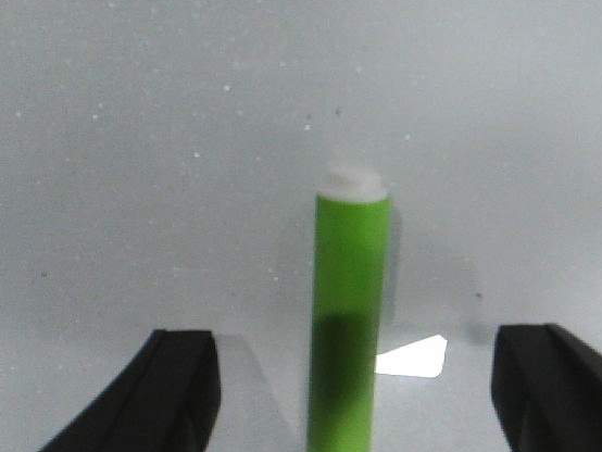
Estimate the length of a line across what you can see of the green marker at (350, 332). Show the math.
Physical span ≈ 1.5 cm
Endpoints: (312, 331), (377, 334)
Span in the image = √((377 - 312)² + (334 - 331)²) = 65 px
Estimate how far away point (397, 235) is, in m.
0.12
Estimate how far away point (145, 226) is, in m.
0.12
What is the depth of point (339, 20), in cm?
11.3
